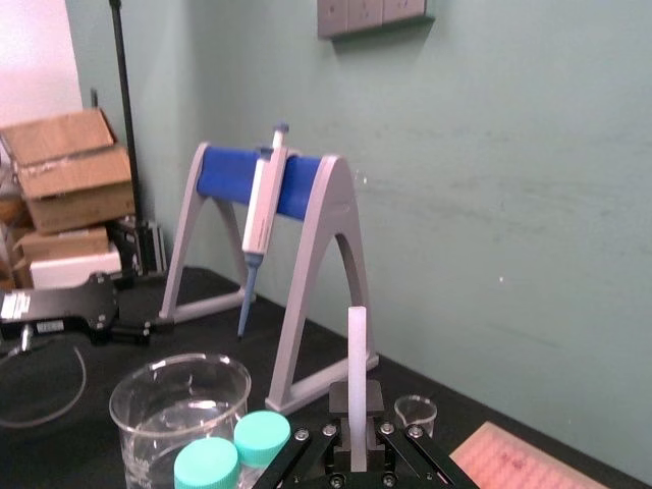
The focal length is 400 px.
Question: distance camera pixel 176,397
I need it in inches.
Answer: Somewhere near 12.6 inches.

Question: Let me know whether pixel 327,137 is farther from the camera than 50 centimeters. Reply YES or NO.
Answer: YES.

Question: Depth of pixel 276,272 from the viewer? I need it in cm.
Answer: Pixel 276,272 sits about 115.4 centimeters away.

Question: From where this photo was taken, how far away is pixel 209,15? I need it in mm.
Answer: I'd say 1156 millimeters.

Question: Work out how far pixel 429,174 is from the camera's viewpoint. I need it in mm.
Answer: Around 750 millimeters.

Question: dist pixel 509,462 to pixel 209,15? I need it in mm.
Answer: That's roughly 1295 millimeters.

